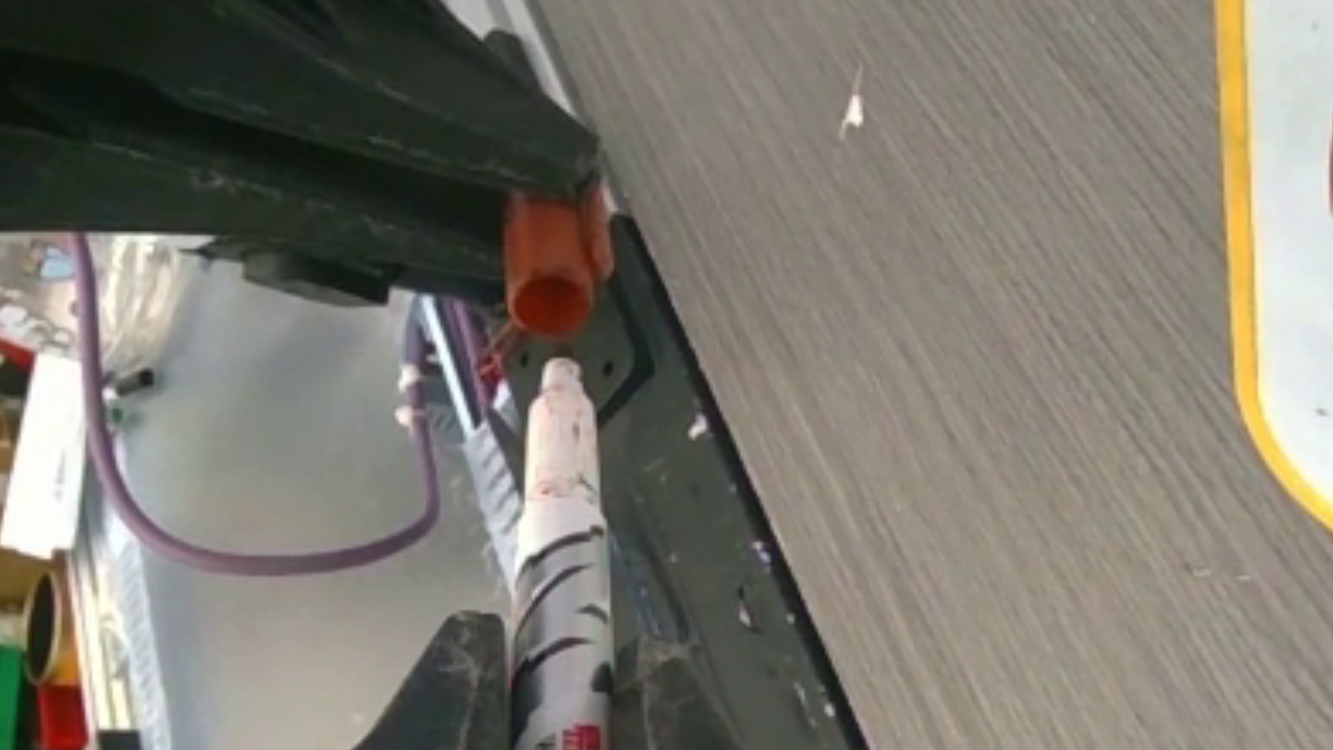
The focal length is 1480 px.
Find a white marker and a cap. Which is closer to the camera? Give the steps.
White marker: at (560, 530), depth ≈ 15.5 cm
Cap: at (553, 257), depth ≈ 18.8 cm
Depths: 15.5 < 18.8
Closer to the camera: white marker
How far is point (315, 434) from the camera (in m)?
0.76
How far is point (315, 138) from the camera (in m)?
0.18
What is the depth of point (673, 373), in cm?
52.7
